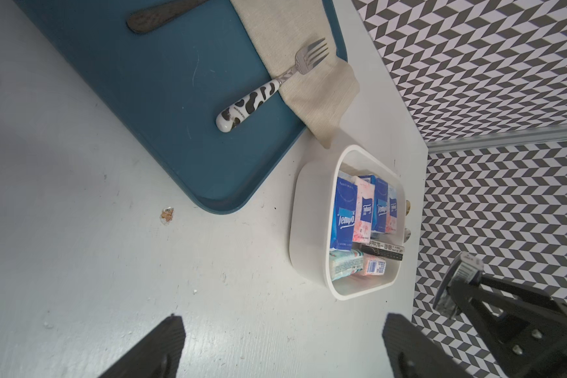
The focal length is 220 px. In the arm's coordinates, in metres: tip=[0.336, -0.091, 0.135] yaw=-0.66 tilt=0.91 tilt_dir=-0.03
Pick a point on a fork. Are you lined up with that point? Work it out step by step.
Fork: pixel (310, 56)
Spot straight below the gripper: (166, 262)
Gap right in the picture ≈ 0.157 m
Gap up in the picture ≈ 0.210 m
Picture right, in the arm's axes = (cos(yaw), sin(yaw)) = (cos(-0.66), sin(-0.66)) = (0.790, -0.613)
Picture up, in the arm's axes = (-sin(yaw), cos(yaw)) = (0.613, 0.790)
Move = gap right × picture right + gap up × picture up = 0.157 × (0.790, -0.613) + 0.210 × (0.613, 0.790) = (0.253, 0.070) m
Goal = tip + move = (0.336, -0.091) + (0.253, 0.070) = (0.589, -0.021) m
Distance to move = √(0.253² + 0.070²) = 0.263 m
Lined up (within 0.02 m)? 0.263 ≥ 0.02, so no
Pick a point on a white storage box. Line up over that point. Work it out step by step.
White storage box: pixel (314, 195)
Spot straight below the gripper: (166, 262)
Gap right in the picture ≈ 0.142 m
Gap up in the picture ≈ 0.051 m
Picture right, in the arm's axes = (cos(yaw), sin(yaw)) = (cos(-0.66), sin(-0.66)) = (0.790, -0.613)
Picture up, in the arm's axes = (-sin(yaw), cos(yaw)) = (0.613, 0.790)
Move = gap right × picture right + gap up × picture up = 0.142 × (0.790, -0.613) + 0.051 × (0.613, 0.790) = (0.143, -0.047) m
Goal = tip + move = (0.336, -0.091) + (0.143, -0.047) = (0.479, -0.138) m
Distance to move = √(0.143² + (-0.047)²) = 0.151 m
Lined up before moving (within 0.02 m)? 0.151 ≥ 0.02, so no
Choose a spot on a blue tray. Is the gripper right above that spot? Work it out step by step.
Blue tray: pixel (167, 76)
Spot straight below the gripper: (166, 262)
Gap right in the picture ≈ -0.003 m
Gap up in the picture ≈ 0.137 m
Picture right, in the arm's axes = (cos(yaw), sin(yaw)) = (cos(-0.66), sin(-0.66)) = (0.790, -0.613)
Picture up, in the arm's axes = (-sin(yaw), cos(yaw)) = (0.613, 0.790)
Move = gap right × picture right + gap up × picture up = -0.003 × (0.790, -0.613) + 0.137 × (0.613, 0.790) = (0.082, 0.110) m
Goal = tip + move = (0.336, -0.091) + (0.082, 0.110) = (0.418, 0.019) m
Distance to move = √(0.082² + 0.110²) = 0.137 m
Lined up (within 0.02 m)? 0.137 ≥ 0.02, so no
